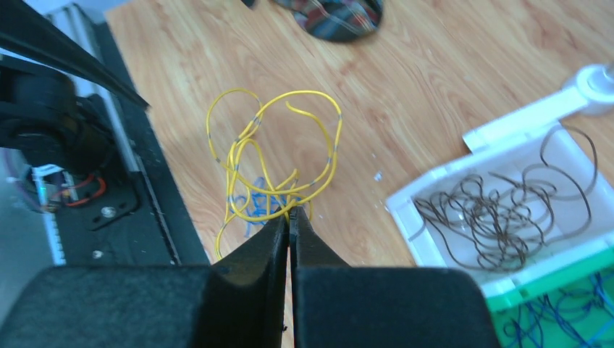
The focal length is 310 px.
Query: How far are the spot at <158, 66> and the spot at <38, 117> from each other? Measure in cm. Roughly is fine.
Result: ~22 centimetres
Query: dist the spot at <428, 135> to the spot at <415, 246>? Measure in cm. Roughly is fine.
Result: ~15 centimetres
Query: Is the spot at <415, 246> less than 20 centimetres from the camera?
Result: no
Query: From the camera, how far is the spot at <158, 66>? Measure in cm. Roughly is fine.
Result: ~47 centimetres
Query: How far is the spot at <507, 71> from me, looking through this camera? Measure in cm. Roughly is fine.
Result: ~42 centimetres
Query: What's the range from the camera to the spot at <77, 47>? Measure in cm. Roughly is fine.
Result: ~13 centimetres
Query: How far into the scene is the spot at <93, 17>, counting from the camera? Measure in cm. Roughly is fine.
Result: ~55 centimetres
